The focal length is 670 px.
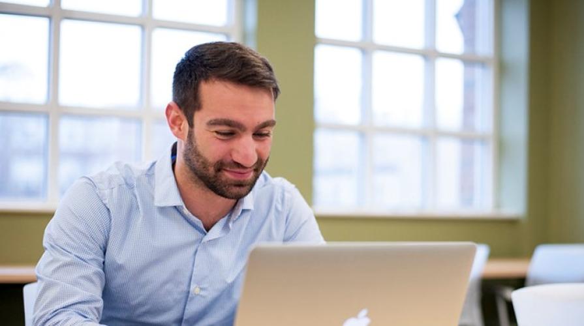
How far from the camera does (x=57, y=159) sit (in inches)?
153

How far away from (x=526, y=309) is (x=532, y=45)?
4.13 meters

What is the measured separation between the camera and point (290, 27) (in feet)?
13.9

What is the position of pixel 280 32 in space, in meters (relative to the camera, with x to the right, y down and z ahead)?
(-0.07, -0.81, 4.20)

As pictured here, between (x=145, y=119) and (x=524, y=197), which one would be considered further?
(x=524, y=197)

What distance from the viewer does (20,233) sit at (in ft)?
11.9

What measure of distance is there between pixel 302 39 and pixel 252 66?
2848mm

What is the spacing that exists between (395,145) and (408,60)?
63 cm

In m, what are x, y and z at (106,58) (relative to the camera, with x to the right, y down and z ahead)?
(-1.12, -0.63, 4.05)

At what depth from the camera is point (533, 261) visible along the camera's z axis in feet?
12.7

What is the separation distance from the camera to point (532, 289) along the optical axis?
52.7 inches

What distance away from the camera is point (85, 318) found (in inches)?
52.7

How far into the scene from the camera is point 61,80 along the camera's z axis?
3943mm

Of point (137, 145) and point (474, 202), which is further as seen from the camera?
point (474, 202)

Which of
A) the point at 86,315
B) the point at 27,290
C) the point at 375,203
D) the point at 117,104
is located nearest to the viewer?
the point at 86,315

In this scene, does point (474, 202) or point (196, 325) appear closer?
point (196, 325)

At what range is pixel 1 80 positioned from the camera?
382cm

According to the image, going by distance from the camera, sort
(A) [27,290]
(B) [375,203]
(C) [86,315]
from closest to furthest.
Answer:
1. (C) [86,315]
2. (A) [27,290]
3. (B) [375,203]

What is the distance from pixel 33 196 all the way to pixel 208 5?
5.23ft

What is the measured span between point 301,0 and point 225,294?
304cm

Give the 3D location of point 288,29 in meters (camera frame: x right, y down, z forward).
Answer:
(-0.02, -0.84, 4.23)

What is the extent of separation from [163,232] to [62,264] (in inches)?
10.5

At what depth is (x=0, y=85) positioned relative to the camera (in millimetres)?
3816
